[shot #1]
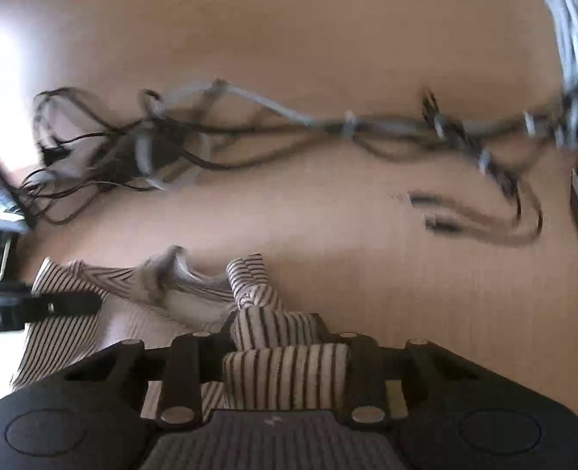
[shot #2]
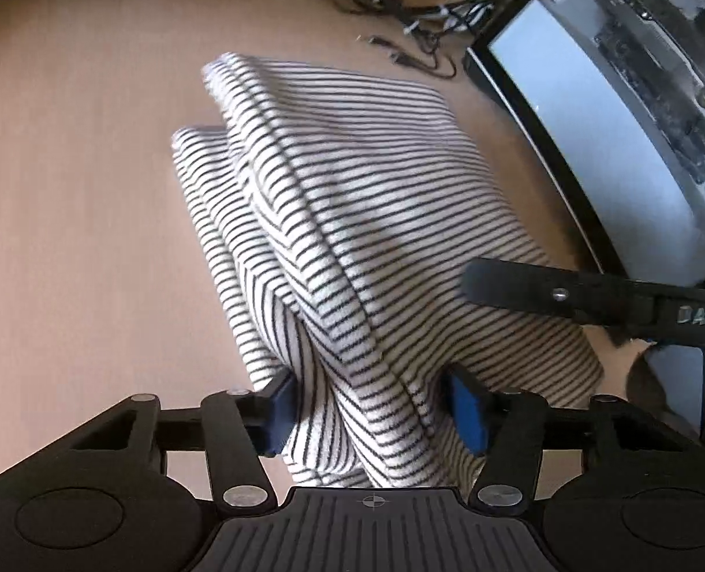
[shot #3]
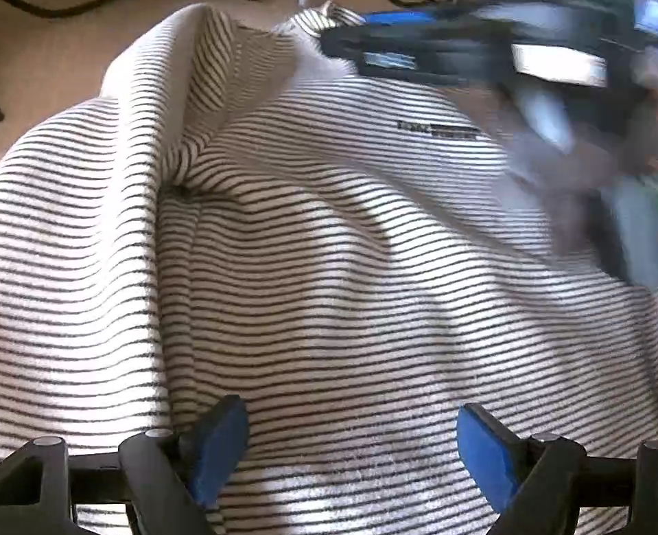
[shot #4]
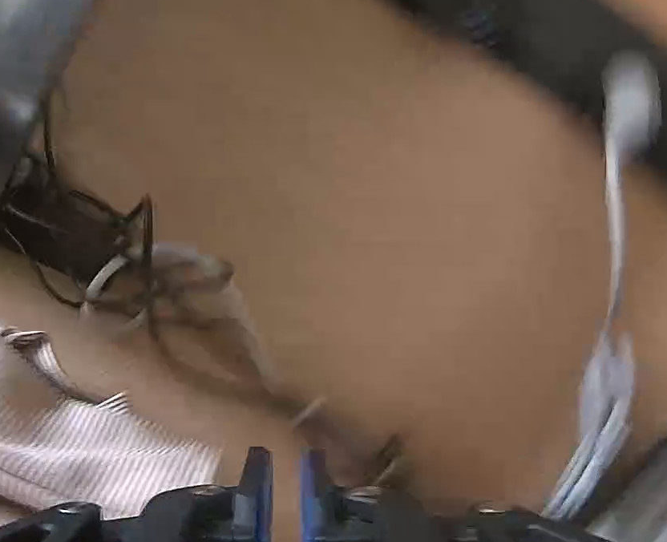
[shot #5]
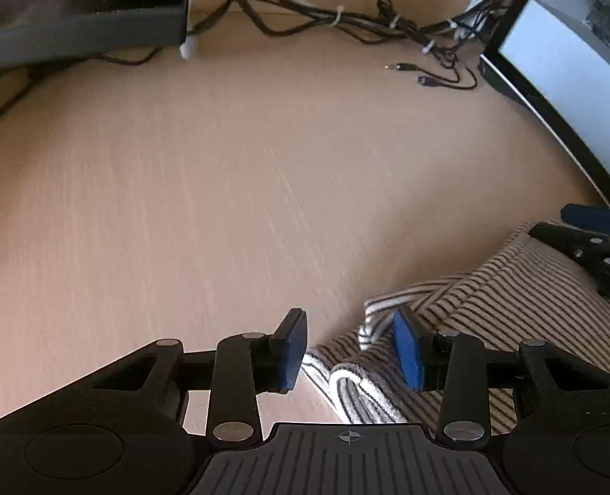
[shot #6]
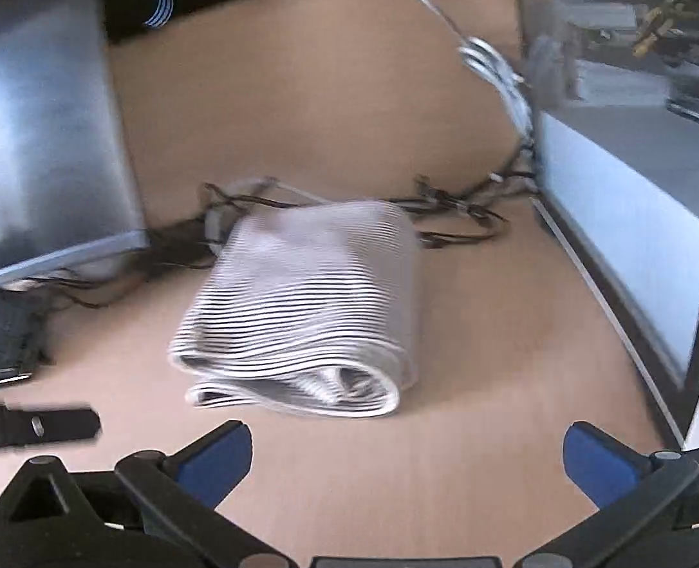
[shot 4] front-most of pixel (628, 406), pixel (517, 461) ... Pixel (628, 406).
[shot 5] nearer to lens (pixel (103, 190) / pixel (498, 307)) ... Pixel (498, 307).
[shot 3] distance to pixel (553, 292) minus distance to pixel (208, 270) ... 42 mm.
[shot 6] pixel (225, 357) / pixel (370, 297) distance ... 100 mm.
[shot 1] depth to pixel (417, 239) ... 189 mm.
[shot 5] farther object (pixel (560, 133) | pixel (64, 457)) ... Pixel (560, 133).
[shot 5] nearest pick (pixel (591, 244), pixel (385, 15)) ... Pixel (591, 244).
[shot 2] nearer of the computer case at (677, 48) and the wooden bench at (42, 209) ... The wooden bench.
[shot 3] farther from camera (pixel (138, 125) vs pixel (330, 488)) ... Pixel (138, 125).
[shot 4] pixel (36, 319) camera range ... 374 mm.
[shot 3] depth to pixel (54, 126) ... 169 mm.
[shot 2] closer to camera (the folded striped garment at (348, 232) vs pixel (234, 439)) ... Pixel (234, 439).
